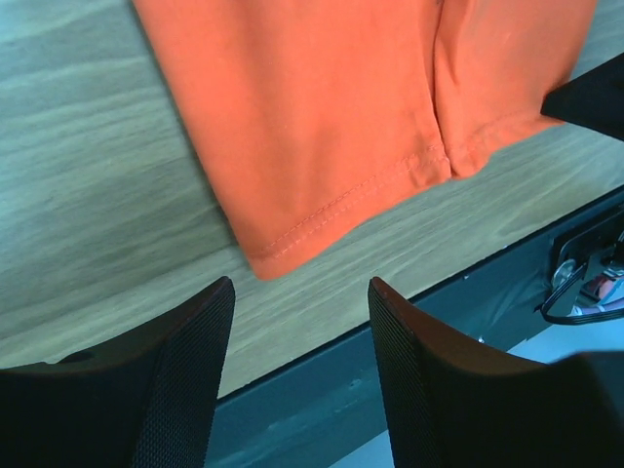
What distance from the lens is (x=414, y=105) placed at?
6.99 inches

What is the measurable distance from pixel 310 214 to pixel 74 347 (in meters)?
0.12

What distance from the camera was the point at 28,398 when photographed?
4.6cm

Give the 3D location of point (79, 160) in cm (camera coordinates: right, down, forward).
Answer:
(-8.2, -2.7, 13.2)

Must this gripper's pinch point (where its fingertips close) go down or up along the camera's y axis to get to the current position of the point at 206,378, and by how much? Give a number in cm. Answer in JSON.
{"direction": "down", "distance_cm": 2.2}

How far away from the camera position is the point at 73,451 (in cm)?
5.7

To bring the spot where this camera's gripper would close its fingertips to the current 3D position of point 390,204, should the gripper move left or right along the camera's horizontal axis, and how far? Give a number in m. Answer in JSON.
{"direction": "right", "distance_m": 0.045}

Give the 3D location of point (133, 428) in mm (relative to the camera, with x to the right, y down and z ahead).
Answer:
(-33, 34, 68)

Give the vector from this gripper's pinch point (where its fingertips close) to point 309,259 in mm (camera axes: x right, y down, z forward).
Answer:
(4, -9, 33)

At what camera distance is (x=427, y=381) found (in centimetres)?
6.9

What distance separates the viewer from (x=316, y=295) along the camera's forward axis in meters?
0.21

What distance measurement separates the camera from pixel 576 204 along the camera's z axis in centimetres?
30.6

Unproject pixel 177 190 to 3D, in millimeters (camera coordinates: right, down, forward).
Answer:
(-55, -19, 153)

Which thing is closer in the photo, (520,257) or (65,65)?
(65,65)

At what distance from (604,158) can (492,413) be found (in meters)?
0.33

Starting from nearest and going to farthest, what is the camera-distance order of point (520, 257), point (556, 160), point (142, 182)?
point (142, 182), point (556, 160), point (520, 257)

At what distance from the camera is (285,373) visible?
0.23 m

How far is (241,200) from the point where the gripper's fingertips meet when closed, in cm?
4.3

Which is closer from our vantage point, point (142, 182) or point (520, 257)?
point (142, 182)

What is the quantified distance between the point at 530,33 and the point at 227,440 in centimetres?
28.3

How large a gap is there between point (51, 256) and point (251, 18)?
0.12 meters

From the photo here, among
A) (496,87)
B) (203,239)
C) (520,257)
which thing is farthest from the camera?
(520,257)

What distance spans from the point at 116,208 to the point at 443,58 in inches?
5.98

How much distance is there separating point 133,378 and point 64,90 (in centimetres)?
10.3

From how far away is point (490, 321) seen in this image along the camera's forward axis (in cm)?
32.1

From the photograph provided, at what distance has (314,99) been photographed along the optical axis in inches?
6.38

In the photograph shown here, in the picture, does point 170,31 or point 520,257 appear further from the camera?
point 520,257
